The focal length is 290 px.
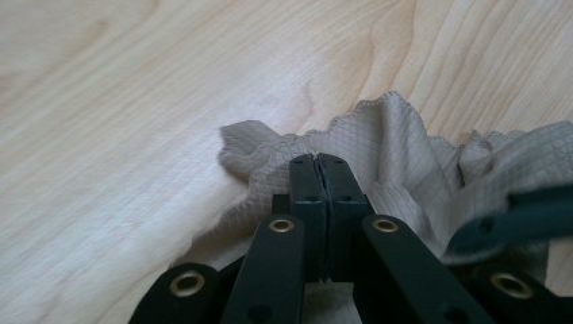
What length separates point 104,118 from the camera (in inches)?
5.11

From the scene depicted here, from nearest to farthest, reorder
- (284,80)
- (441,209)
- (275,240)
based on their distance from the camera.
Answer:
(275,240) < (441,209) < (284,80)

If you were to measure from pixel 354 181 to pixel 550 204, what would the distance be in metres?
0.058

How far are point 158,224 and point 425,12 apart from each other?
186mm

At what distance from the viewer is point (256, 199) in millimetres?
98

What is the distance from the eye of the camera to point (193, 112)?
136mm

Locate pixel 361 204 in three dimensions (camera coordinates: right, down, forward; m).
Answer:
(0.020, 0.011, 0.078)

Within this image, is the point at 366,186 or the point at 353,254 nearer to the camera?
the point at 353,254

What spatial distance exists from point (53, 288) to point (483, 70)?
0.226 m

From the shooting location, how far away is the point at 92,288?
107 mm

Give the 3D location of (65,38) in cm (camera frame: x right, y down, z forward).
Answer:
(-10.8, -6.1, 14.2)

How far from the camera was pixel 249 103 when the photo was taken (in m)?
0.140

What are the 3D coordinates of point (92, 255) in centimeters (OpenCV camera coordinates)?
(-7.4, 3.5, 11.0)

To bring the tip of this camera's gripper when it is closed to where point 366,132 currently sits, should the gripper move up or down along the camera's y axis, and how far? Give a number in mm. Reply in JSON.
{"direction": "up", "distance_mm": 20}

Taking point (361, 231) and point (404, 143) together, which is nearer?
point (361, 231)

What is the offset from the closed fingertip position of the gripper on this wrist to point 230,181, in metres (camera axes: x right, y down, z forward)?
(-0.033, 0.001, 0.009)

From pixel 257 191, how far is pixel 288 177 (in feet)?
0.039

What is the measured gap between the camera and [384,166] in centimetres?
10.8

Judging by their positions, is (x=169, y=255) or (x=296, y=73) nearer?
(x=169, y=255)

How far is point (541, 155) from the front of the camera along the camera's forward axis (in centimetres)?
9.7

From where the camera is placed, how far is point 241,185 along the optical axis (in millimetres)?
118

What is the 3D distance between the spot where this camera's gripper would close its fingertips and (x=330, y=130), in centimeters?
2.6

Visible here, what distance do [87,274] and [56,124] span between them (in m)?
0.066

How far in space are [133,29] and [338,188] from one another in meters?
0.136

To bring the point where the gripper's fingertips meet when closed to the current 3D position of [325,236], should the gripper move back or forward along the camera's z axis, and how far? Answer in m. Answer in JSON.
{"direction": "back", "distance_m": 0.033}

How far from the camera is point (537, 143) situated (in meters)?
0.098

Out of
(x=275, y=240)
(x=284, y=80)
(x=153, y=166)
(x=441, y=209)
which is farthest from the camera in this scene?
(x=284, y=80)
